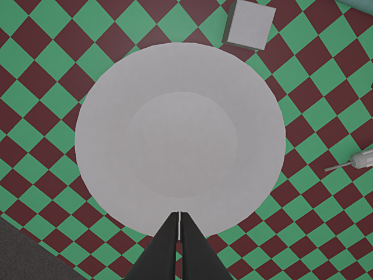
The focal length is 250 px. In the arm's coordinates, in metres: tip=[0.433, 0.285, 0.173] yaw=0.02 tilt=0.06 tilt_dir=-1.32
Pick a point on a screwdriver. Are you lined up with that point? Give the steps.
Screwdriver: at (358, 160)
Going straight down, the gripper lands at: (179, 155)
Offset right in the image ≈ 0.193 m
Offset up in the image ≈ 0.000 m
Image right, in the arm's axes = (cos(yaw), sin(yaw)) = (cos(0.02), sin(0.02)) = (1.000, 0.020)
Image up, in the arm's axes = (-sin(yaw), cos(yaw)) = (-0.020, 1.000)
Move = offset right * image right + offset up * image up = 0.193 * (1.000, 0.020) + 0.000 * (-0.020, 1.000) = (0.193, 0.004) m
Target = tip + move = (0.433, 0.285) + (0.193, 0.004) = (0.626, 0.289) m
Distance to move = sqrt(0.193^2 + 0.004^2) = 0.193 m
Lined up (within 0.02 m)? 0.193 >= 0.02, so no
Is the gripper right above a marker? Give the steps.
Marker: at (359, 5)
Going straight down, the gripper lands at: (179, 155)
Offset right in the image ≈ 0.161 m
Offset up in the image ≈ 0.149 m
Image right, in the arm's axes = (cos(yaw), sin(yaw)) = (cos(0.02), sin(0.02)) = (1.000, 0.020)
Image up, in the arm's axes = (-sin(yaw), cos(yaw)) = (-0.020, 1.000)
Move = offset right * image right + offset up * image up = 0.161 * (1.000, 0.020) + 0.149 * (-0.020, 1.000) = (0.158, 0.152) m
Target = tip + move = (0.433, 0.285) + (0.158, 0.152) = (0.591, 0.437) m
Distance to move = sqrt(0.158^2 + 0.152^2) = 0.219 m
Lined up (within 0.02 m)? 0.219 >= 0.02, so no
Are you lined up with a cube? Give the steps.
Cube: at (248, 25)
Going straight down, the gripper lands at: (179, 155)
Offset right in the image ≈ 0.057 m
Offset up in the image ≈ 0.129 m
Image right, in the arm's axes = (cos(yaw), sin(yaw)) = (cos(0.02), sin(0.02)) = (1.000, 0.020)
Image up, in the arm's axes = (-sin(yaw), cos(yaw)) = (-0.020, 1.000)
Move = offset right * image right + offset up * image up = 0.057 * (1.000, 0.020) + 0.129 * (-0.020, 1.000) = (0.054, 0.130) m
Target = tip + move = (0.433, 0.285) + (0.054, 0.130) = (0.487, 0.415) m
Distance to move = sqrt(0.054^2 + 0.130^2) = 0.141 m
Lined up (within 0.02 m)? 0.141 >= 0.02, so no
